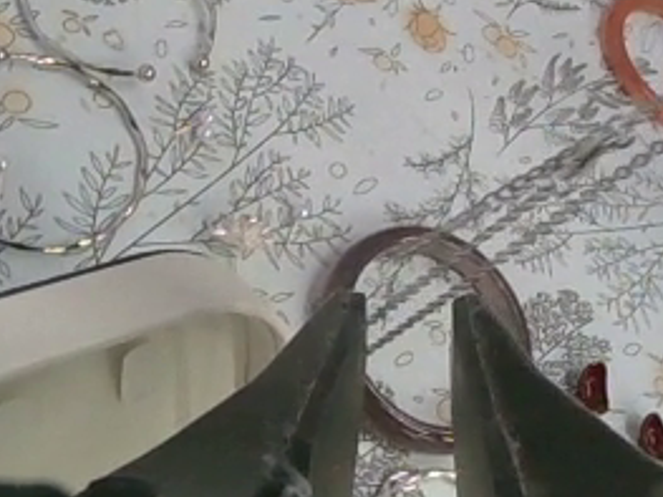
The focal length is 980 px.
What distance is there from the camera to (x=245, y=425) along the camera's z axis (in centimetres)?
9.6

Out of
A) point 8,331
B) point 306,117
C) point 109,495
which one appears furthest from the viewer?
point 306,117

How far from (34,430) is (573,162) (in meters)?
0.28

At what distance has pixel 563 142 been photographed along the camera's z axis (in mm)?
397

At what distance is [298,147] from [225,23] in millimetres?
53

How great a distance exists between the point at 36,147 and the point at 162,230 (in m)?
0.04

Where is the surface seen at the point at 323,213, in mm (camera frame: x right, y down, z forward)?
(-2, -12, 336)

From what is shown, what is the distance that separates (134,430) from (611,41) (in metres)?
0.32

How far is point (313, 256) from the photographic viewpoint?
327 mm

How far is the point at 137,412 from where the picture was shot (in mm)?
186

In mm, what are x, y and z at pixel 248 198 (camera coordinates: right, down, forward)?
(-27, -17, 326)

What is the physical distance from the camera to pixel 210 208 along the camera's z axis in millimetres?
319

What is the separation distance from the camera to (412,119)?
1.210 feet

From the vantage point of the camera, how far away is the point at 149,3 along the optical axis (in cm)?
34.1

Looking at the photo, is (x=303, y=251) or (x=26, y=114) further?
(x=303, y=251)

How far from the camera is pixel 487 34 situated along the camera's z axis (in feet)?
1.33

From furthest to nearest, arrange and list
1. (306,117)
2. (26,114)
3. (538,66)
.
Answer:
(538,66) → (306,117) → (26,114)

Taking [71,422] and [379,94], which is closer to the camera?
[71,422]

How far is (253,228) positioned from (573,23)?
0.649 ft

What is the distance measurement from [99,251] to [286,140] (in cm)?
7.8

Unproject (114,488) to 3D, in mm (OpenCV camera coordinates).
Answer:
(-17, 19, 79)

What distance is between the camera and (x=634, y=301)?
0.38 m

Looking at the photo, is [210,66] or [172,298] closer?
[172,298]
